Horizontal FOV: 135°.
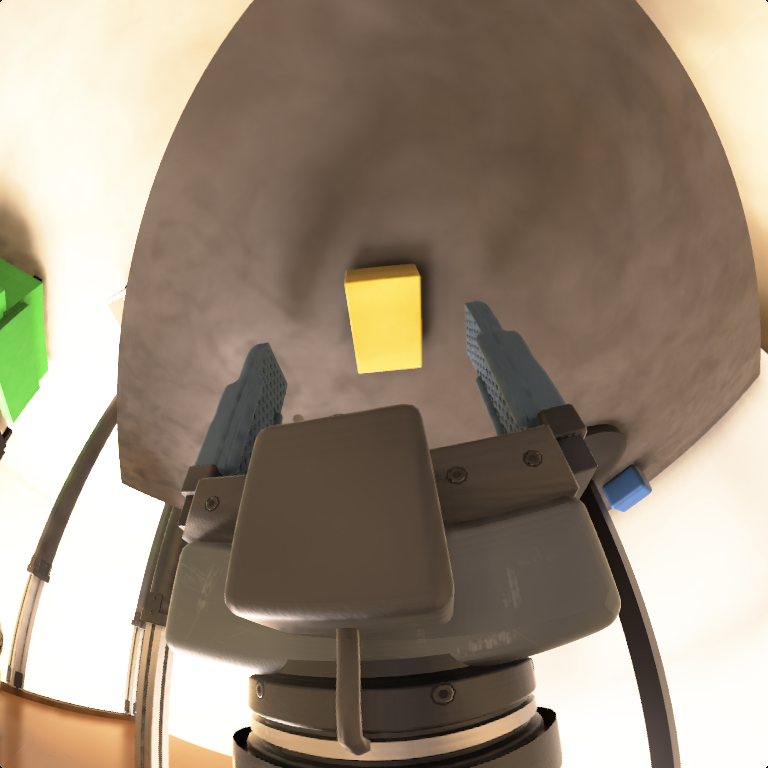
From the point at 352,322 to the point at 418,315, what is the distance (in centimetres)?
3.3

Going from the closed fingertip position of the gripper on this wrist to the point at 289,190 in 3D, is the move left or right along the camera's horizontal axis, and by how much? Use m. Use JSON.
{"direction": "left", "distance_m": 0.038}

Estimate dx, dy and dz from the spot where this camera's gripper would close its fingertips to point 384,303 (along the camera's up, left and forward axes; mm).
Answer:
(20, -7, -2)

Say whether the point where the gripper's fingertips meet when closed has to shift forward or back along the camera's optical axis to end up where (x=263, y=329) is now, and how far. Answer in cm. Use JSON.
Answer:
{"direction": "forward", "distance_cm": 2.2}

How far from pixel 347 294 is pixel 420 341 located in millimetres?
46

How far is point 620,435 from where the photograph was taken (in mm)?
260

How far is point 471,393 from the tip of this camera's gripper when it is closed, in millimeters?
98

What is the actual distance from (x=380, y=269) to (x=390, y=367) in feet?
0.177

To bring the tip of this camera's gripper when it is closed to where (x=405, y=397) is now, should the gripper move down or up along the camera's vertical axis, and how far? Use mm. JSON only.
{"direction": "down", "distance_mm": 28}

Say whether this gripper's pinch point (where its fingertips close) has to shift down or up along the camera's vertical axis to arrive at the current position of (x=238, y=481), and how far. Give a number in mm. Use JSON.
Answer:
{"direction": "down", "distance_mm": 44}

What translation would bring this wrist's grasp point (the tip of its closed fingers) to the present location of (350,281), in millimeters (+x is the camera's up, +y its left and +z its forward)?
(29, 9, -10)

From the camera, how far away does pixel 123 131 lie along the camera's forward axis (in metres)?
0.577

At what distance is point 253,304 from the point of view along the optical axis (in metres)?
0.168

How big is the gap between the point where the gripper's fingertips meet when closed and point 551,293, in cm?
11.5

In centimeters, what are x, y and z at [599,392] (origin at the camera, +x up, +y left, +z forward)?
(-0.7, -18.1, 23.3)

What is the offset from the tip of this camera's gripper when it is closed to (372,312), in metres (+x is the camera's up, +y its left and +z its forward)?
(0.016, -0.001, 0.001)

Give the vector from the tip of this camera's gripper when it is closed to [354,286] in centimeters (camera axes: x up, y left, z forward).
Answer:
(2.7, 0.7, -0.9)

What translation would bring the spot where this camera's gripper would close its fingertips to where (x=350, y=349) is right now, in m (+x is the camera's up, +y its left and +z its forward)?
(0.002, 0.013, 0.036)

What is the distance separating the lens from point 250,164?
0.120m

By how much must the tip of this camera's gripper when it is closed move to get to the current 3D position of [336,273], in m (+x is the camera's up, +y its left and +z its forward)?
(0.038, 0.018, 0.004)
